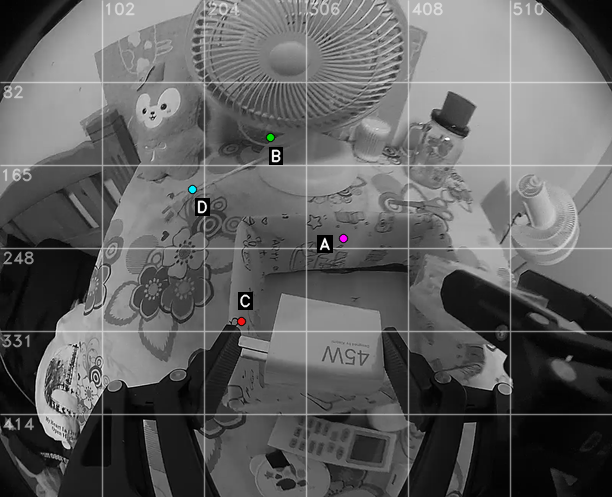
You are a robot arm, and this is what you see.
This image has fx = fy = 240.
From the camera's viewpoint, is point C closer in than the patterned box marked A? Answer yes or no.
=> yes
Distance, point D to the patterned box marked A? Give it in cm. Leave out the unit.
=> 27.3
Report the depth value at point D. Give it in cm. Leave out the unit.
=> 33.7
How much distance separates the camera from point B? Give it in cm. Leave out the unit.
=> 41.0
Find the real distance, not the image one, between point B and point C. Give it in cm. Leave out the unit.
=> 39.0
